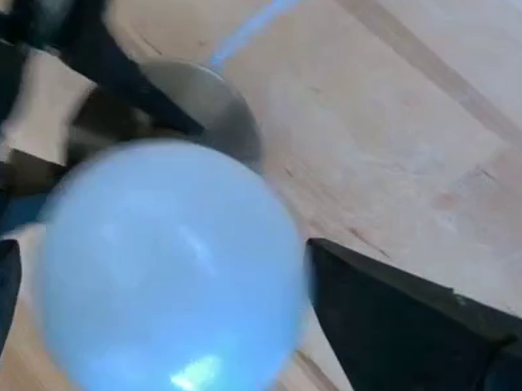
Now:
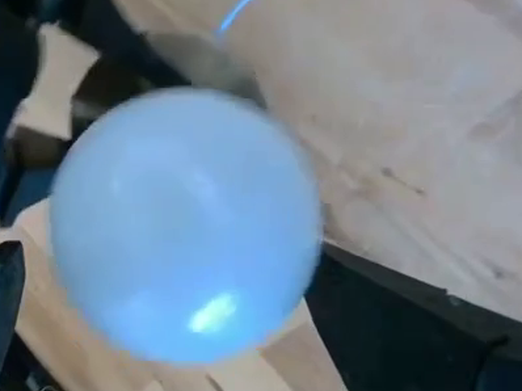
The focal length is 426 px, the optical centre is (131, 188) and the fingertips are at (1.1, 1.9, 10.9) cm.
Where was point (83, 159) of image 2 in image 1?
[72, 203]
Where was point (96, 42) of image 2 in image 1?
[89, 73]
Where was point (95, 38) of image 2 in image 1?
[88, 69]
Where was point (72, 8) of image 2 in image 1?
[66, 37]
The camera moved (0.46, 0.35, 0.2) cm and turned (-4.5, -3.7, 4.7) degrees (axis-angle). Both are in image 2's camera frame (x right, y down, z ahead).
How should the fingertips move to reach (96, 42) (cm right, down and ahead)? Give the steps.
In image 1: (89, 73)
Lens distortion: small
Without the rotation = (89, 73) rotated by (4.5, 3.7, -4.7) degrees = (105, 40)
Shift in x = 105 - 96 = 9 px, too small to triangulate
Depth: about 15.0 cm
Right of the camera = (x - centre x) * depth / focal length = (96 - 131) * 15.0 / 426 = -1.2 cm
Down from the camera = (y - centre y) * depth / focal length = (42 - 188) * 15.0 / 426 = -5.1 cm
Offset = (right, down, depth) - fingertips = (-1.2, -5.1, 15.0) - (1.1, 1.9, 10.9) = (-2.3, -7.0, 4.1) cm
Would the fingertips close on that exact spot? no
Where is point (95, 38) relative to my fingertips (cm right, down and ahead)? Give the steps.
In image 1: (88, 69)
Lens distortion: small
Without the rotation = (88, 69) rotated by (4.5, 3.7, -4.7) degrees = (104, 36)
Shift in x = 104 - 95 = 9 px, too small to triangulate
Depth: about 14.9 cm
Right of the camera = (x - centre x) * depth / focal length = (95 - 131) * 14.9 / 426 = -1.3 cm
Down from the camera = (y - centre y) * depth / focal length = (38 - 188) * 14.9 / 426 = -5.2 cm
Offset = (right, down, depth) - fingertips = (-1.3, -5.2, 14.9) - (1.1, 1.9, 10.9) = (-2.4, -7.1, 4.0) cm
Would the fingertips close on that exact spot? no
